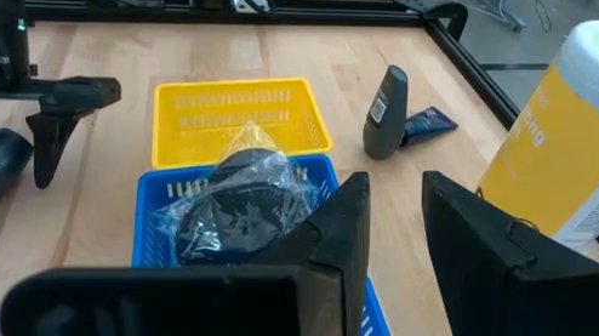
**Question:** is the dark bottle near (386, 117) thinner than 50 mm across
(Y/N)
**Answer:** Y

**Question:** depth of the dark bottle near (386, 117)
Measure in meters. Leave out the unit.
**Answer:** 0.398

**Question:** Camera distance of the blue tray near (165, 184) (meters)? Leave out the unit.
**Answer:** 0.305

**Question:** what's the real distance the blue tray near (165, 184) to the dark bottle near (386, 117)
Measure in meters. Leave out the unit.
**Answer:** 0.209

